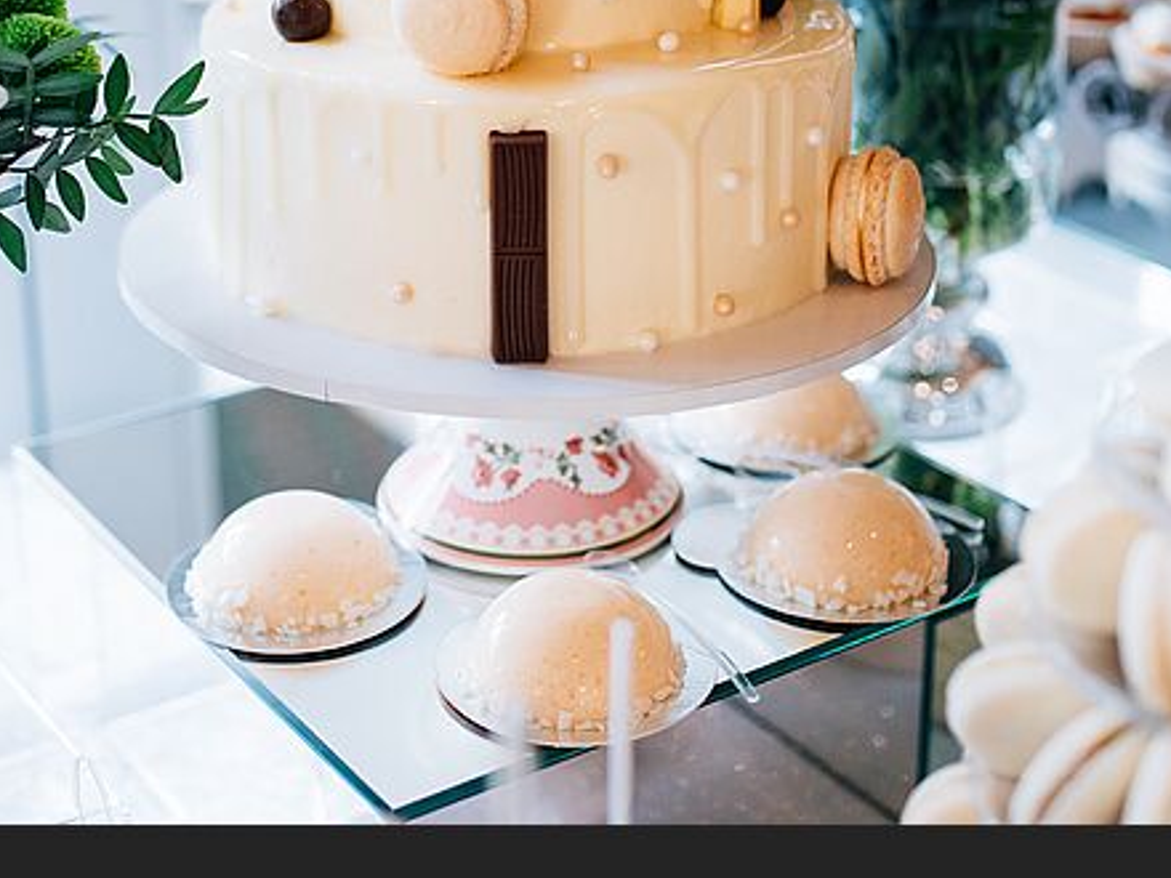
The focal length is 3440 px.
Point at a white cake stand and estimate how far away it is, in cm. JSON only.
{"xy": [504, 416], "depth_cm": 111.0}
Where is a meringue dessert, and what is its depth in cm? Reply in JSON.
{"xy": [565, 655], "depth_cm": 110.9}
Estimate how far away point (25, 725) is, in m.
1.189
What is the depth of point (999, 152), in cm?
140.4
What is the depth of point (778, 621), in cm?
119.0
